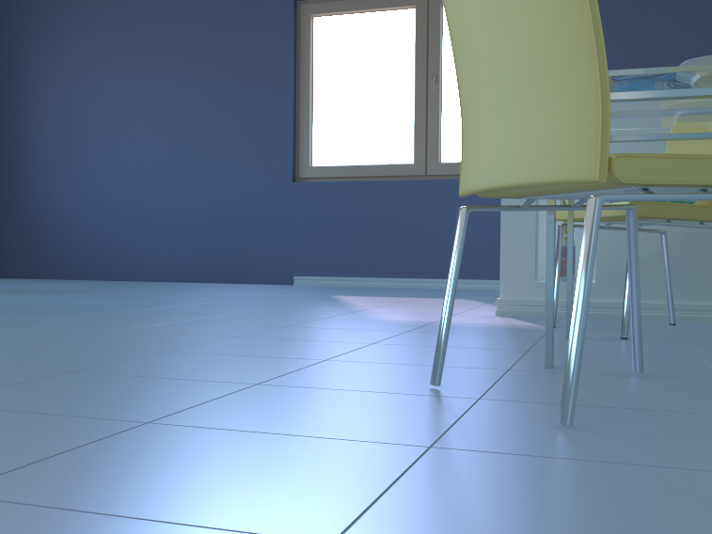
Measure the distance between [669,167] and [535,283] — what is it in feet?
6.44

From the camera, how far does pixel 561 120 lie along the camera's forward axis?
1.18 metres

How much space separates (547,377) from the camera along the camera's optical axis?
1577 mm

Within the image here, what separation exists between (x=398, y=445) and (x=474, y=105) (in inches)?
24.6

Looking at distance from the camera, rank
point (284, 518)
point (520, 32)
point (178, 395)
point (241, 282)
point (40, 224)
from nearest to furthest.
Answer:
point (284, 518)
point (520, 32)
point (178, 395)
point (241, 282)
point (40, 224)

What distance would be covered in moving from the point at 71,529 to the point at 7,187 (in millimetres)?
6382

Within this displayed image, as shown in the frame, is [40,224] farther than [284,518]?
Yes

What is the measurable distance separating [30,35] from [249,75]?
191cm

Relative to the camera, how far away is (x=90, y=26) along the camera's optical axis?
6247 mm

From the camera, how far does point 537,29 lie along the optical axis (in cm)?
120

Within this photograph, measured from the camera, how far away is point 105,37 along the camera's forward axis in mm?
6208

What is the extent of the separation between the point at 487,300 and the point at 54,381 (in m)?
2.94

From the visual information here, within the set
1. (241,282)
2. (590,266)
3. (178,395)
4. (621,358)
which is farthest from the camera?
(241,282)

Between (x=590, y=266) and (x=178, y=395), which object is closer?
(x=590, y=266)

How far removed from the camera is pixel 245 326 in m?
2.56

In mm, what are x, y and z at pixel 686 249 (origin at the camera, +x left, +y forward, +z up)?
(-1159, 2948, 61)

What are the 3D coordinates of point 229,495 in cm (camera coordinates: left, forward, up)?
(12, 79, -22)

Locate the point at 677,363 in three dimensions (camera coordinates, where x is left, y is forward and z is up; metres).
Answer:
(-0.69, 1.81, -0.21)

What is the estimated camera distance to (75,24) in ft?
20.6

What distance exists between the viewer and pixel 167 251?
607 cm

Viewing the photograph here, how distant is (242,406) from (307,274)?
450 cm

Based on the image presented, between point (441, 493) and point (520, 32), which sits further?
point (520, 32)

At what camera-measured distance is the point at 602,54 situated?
3.70ft
